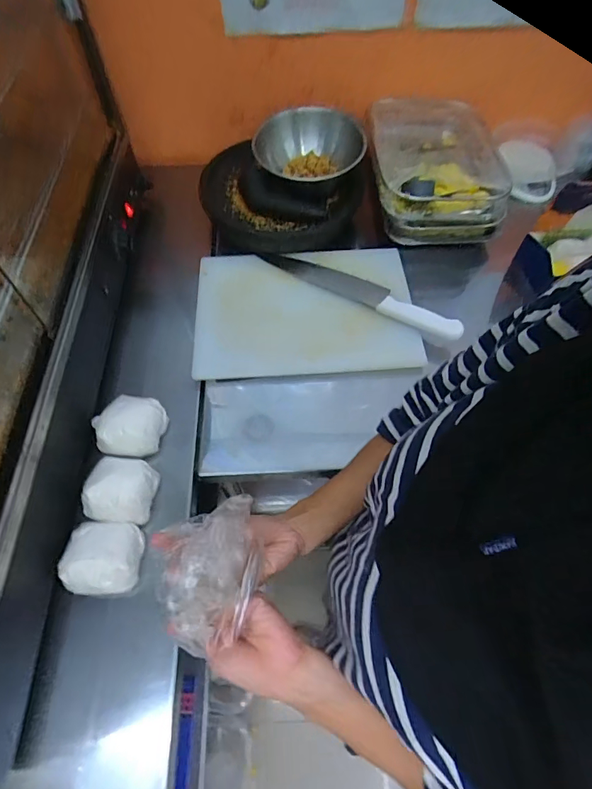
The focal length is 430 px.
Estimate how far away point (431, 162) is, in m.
0.70
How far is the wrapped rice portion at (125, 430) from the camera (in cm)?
57.7
